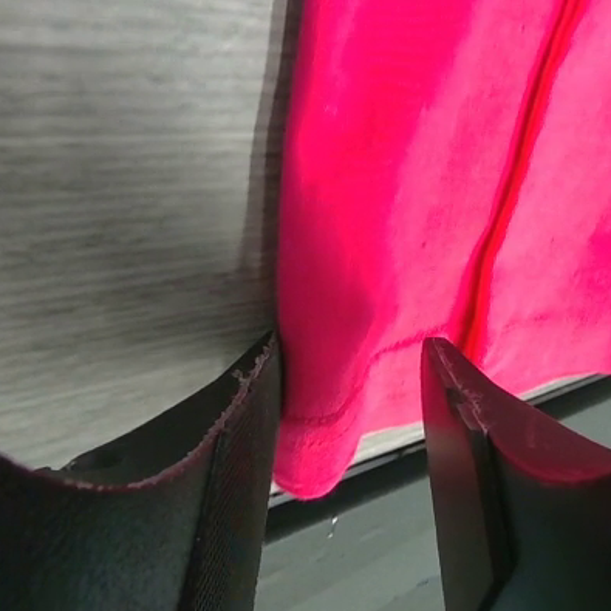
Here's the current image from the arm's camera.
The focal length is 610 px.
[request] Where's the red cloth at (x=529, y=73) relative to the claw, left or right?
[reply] right
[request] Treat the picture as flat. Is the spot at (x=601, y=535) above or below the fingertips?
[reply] below
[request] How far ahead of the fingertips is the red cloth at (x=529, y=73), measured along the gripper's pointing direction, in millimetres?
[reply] about 55 millimetres
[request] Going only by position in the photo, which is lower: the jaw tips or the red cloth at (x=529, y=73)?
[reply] the jaw tips
